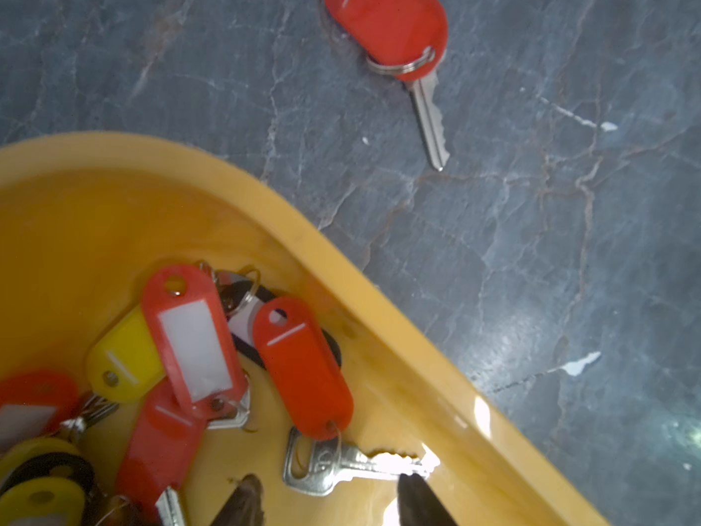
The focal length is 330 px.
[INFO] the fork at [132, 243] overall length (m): not visible
[INFO] the silver key at [342, 465] camera distance (m): 0.119
[INFO] pixel of the keys: [191, 353]
